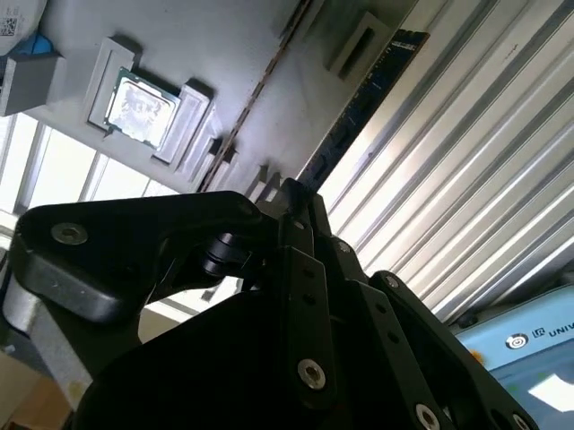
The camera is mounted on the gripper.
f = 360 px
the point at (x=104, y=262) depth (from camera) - 70 millimetres
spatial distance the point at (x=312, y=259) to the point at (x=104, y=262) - 52 millimetres
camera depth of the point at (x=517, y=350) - 291 millimetres
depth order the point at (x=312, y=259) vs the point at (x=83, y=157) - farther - The point at (x=83, y=157)
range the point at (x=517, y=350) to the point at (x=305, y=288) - 295 millimetres
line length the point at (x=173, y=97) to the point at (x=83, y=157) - 87 millimetres
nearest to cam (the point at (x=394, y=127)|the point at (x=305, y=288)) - The point at (x=305, y=288)
